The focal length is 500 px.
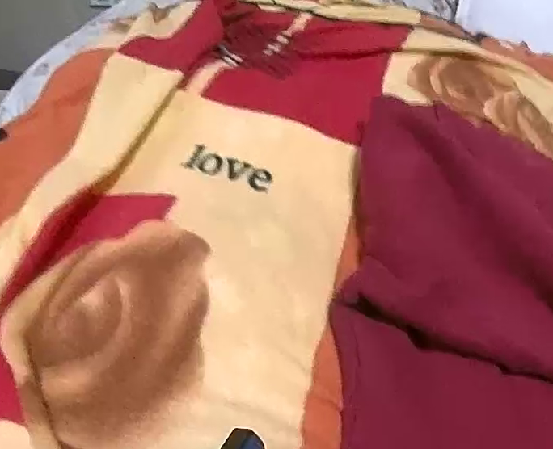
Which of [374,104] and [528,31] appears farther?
[528,31]

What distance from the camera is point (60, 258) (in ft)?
0.787

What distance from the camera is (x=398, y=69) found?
0.432 meters

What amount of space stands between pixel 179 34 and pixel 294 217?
0.770ft

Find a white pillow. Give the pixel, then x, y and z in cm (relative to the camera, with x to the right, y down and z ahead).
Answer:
(546, 10), at (46.1, -42.3, 76.8)

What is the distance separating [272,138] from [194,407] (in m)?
0.182

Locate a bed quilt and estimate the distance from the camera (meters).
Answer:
[110,277], 0.223 meters

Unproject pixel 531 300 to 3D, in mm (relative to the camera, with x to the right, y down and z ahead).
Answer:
(140, 40, 246)

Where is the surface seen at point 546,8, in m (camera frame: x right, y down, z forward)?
(0.460, -0.429, 0.769)

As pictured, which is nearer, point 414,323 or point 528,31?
point 414,323

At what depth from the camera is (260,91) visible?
35.8 cm

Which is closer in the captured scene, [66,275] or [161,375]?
[161,375]

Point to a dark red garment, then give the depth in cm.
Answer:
[498, 293], 24.5 cm

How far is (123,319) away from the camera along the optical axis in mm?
210

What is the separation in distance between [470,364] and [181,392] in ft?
0.474

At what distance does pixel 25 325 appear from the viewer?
0.201m

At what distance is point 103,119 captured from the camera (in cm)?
31.4

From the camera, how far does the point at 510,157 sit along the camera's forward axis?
320 mm

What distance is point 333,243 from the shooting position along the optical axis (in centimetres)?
27.7

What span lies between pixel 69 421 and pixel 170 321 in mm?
64
